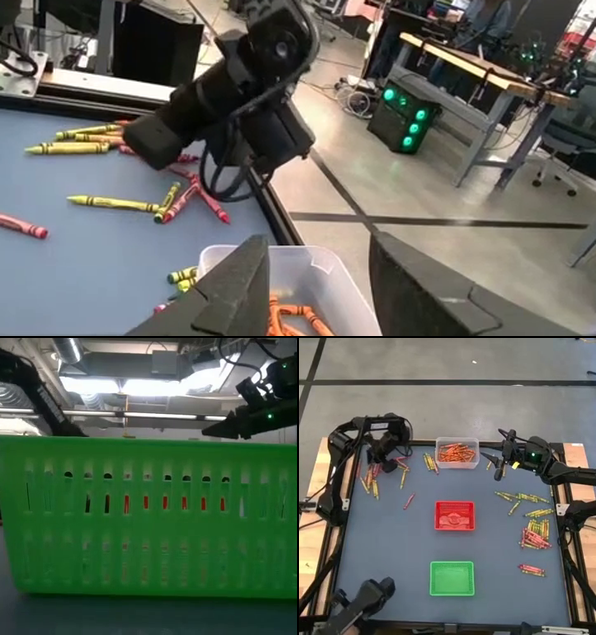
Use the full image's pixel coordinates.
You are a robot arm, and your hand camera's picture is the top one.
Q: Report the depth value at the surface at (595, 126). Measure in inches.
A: Close to 132.8 in.
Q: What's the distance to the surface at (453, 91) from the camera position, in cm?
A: The surface at (453, 91) sits about 355.3 cm away.
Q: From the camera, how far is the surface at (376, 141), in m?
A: Estimated at 3.528 m.
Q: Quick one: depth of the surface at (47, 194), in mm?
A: 412 mm from the camera.
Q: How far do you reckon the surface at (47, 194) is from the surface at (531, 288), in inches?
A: That's roughly 94.9 in.
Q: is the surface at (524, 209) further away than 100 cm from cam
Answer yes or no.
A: Yes.
